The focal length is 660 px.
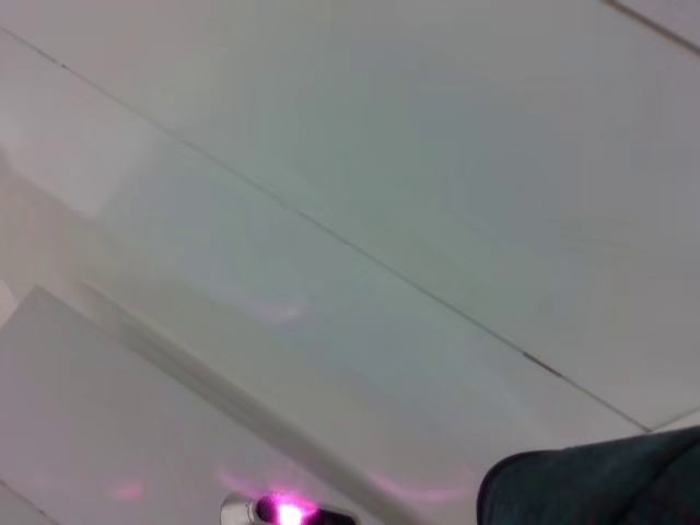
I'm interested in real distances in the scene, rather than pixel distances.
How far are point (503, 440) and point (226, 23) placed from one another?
57.8 cm

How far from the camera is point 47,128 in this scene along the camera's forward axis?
87.8cm

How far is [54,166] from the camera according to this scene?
96.1 centimetres

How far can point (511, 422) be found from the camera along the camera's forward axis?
30.77 inches

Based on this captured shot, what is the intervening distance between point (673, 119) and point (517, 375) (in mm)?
359

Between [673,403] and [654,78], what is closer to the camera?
[654,78]

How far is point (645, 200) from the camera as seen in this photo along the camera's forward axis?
1.520 feet

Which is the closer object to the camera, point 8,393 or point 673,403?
point 673,403

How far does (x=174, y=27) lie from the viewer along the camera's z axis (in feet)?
1.91

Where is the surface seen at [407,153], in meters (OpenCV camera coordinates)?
(0.041, -0.091, 0.545)

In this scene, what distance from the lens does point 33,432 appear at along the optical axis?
1.33 meters

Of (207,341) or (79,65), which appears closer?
(79,65)

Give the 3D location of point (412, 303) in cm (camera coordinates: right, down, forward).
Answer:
(5.9, 4.2, 70.7)

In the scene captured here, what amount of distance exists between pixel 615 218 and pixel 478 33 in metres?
0.17

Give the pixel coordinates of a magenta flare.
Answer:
(283, 510)

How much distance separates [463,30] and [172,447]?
43.46 inches

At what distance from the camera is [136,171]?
0.83m

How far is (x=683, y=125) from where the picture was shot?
409 millimetres
